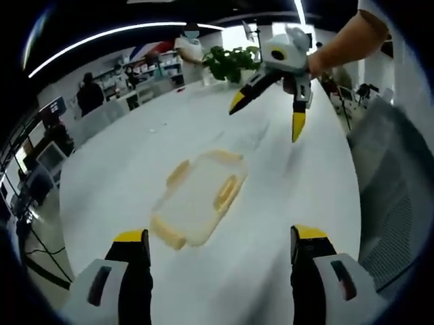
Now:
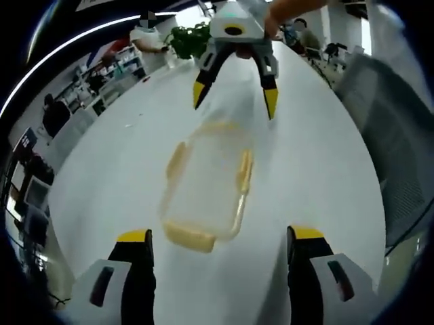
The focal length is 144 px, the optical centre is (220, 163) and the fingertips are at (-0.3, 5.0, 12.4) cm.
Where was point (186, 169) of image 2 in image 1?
[183, 182]
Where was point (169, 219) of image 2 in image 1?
[158, 216]
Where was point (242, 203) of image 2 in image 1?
[216, 222]
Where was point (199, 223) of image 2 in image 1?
[178, 226]
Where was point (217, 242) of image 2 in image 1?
[187, 244]
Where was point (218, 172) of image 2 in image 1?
[207, 192]
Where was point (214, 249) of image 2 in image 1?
[183, 249]
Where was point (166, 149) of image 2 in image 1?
[175, 161]
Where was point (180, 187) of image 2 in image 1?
[175, 195]
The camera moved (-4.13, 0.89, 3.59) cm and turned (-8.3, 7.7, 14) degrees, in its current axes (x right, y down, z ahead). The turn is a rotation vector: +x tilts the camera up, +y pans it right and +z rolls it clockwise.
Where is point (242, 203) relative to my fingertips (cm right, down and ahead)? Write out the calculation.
Same point in image 1: (216, 222)
Lens distortion: small
With the camera's turn undone = (216, 222) rotated by (8.3, -7.7, -14) degrees = (209, 201)
Shift in x = 209 - 242 = -33 px
Pixels from centre = 209 - 220 = -11 px
Depth = (focal length · move right - pixels from centre · move ahead) / shift = (144 · (-4.13) - (-11) · 3.59) / (-33) = (-594.72 - (-39.49)) / (-33) = -555.23 / (-33) = 16.8 cm
Right of the camera ≈ 2.6 cm
Down from the camera ≈ 4.9 cm
Offset = (right, down, depth) - fingertips = (2.6, 4.9, 16.8) - (-0.3, 5.0, 12.4) = (2.9, -0.1, 4.4) cm
Would the fingertips close on that exact spot? no
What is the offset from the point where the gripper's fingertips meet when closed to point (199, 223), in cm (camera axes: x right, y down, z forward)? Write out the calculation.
Same point in image 1: (178, 226)
Lens distortion: small
With the camera's turn undone = (178, 226) rotated by (8.3, -7.7, -14) degrees = (173, 215)
Shift in x = 173 - 199 = -26 px
Pixels from centre = 173 - 220 = -47 px
Depth = (focal length · move right - pixels from centre · move ahead) / shift = (144 · (-4.13) - (-47) · 3.59) / (-26) = (-594.72 - (-168.73)) / (-26) = -425.99 / (-26) = 16.4 cm
Right of the camera ≈ -2.5 cm
Down from the camera ≈ 7.4 cm
Offset = (right, down, depth) - fingertips = (-2.5, 7.4, 16.4) - (-0.3, 5.0, 12.4) = (-2.2, 2.4, 4.0) cm
Would the fingertips close on that exact spot? no
